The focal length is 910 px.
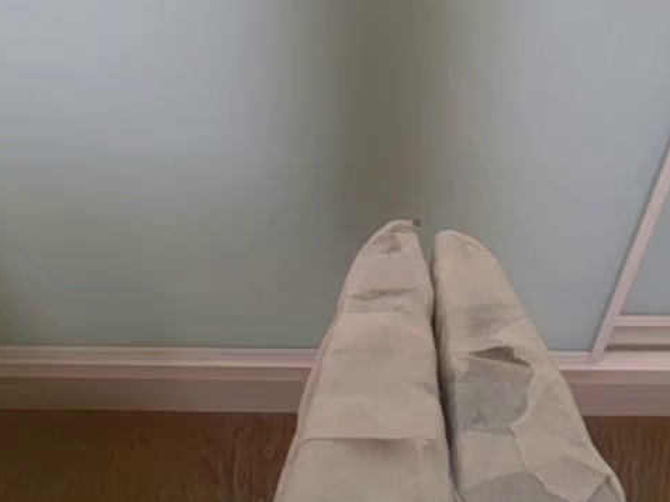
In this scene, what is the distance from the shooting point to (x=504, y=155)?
0.658m

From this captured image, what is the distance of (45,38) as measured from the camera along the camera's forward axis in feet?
1.900

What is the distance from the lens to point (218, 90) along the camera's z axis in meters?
0.611

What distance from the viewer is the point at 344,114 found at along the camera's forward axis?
0.626m

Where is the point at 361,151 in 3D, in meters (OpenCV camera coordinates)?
(0.019, -0.070, 0.652)

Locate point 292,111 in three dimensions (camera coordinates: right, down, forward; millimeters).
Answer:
(-28, -94, 624)

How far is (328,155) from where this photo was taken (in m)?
0.657

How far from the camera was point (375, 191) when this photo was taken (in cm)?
68.6

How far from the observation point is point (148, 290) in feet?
2.560

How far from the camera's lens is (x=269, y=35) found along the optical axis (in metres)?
0.577

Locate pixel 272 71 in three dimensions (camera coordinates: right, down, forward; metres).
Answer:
(-0.040, -0.116, 0.599)

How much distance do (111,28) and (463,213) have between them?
292 mm

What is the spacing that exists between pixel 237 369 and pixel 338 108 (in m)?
0.326

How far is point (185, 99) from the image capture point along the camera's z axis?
2.019 ft
